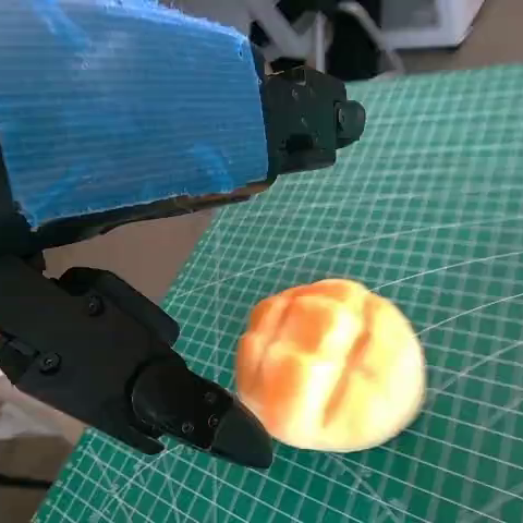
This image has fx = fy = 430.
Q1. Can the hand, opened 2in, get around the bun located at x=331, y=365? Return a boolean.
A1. False

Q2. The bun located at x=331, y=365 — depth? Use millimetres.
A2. It's 156mm away.

